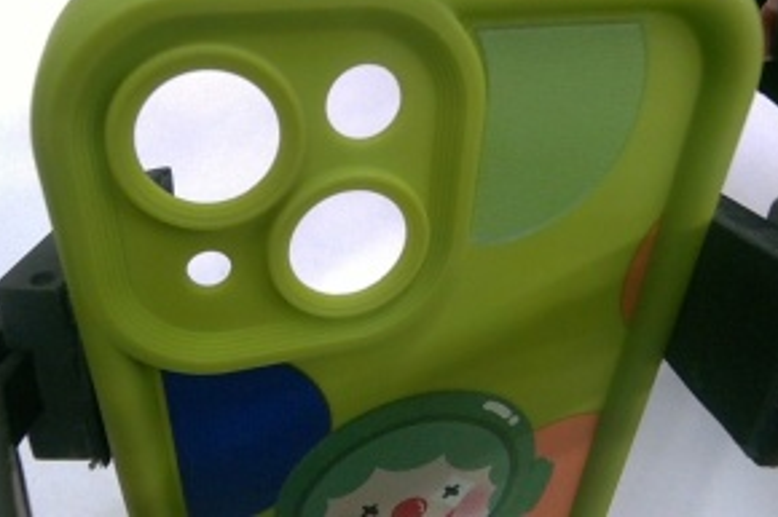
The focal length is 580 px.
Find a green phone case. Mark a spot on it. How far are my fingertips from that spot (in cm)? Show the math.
Where the fingertips would meet: pixel (388, 229), depth: about 11.2 cm
Green phone case: pixel (425, 387), depth: about 7.6 cm
Forward = object depth - fingertip depth = 7.6 - 11.2 = -3.6 cm
Right of the fingertips: about 0.1 cm
Down from the fingertips: about 1.9 cm
Total distance = sqrt(forward^2 + right^2 + down^2) = sqrt((-3.6)^2 + 0.1^2 + 1.9^2) = 4.1 cm
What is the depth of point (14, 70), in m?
0.23
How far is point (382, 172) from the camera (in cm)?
6.0
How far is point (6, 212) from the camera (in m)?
0.20
